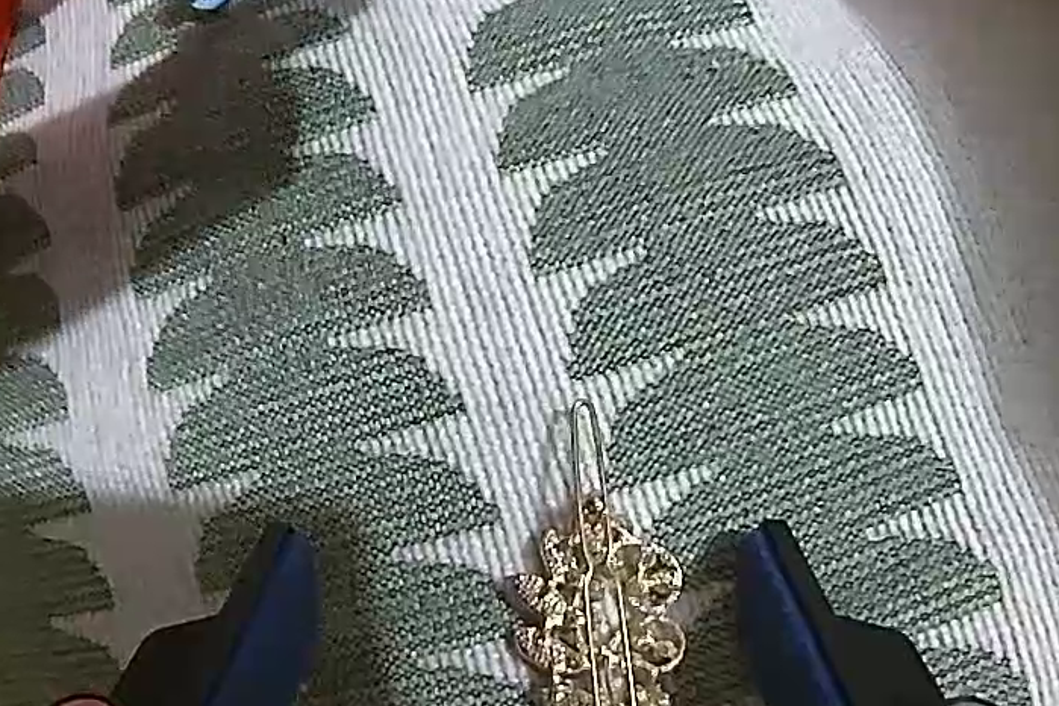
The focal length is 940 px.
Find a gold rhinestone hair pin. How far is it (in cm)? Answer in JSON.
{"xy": [603, 638], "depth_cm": 11.7}
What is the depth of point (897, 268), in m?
0.130
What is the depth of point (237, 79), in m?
0.155
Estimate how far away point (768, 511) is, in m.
0.122
